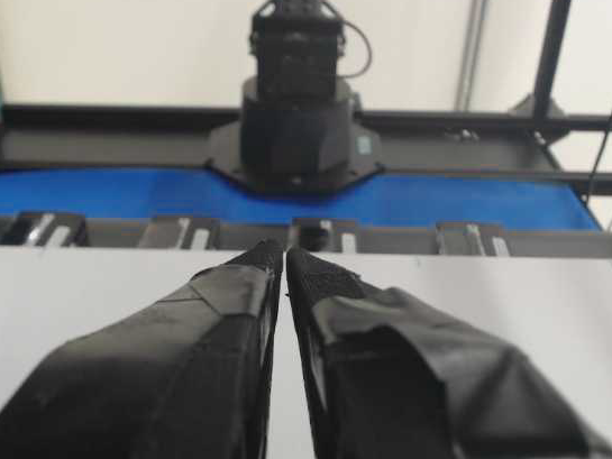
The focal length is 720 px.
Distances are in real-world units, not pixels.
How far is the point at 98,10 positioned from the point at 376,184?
1.139 meters

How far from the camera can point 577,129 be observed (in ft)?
3.339

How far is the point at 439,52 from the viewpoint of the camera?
5.729 ft

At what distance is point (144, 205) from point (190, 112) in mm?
237

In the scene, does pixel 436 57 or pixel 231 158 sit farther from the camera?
pixel 436 57

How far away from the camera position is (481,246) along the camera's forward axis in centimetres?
50.0

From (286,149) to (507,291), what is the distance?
17.91 inches

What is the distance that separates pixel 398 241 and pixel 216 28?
4.024 feet

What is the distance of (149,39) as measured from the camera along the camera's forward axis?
5.628ft

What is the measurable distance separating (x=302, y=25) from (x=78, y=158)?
1.017 feet

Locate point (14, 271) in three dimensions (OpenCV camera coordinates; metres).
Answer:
(-0.150, 0.021, 0.365)

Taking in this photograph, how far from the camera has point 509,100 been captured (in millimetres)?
1804

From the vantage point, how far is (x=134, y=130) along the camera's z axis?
920 millimetres

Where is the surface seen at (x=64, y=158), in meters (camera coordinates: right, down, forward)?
(-0.283, -0.083, 0.838)

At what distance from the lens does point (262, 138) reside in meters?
0.792

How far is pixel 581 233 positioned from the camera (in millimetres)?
646

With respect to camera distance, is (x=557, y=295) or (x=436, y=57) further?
(x=436, y=57)

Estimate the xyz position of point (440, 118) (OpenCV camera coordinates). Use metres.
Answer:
(0.186, -0.153, 0.984)

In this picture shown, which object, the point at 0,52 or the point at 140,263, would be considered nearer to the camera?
the point at 140,263

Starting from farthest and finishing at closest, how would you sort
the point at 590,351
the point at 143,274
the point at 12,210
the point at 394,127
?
the point at 394,127 → the point at 12,210 → the point at 143,274 → the point at 590,351

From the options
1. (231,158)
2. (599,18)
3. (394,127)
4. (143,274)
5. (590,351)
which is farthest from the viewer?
(599,18)

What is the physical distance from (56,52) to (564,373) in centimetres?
166.1

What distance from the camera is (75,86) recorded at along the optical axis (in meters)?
1.773
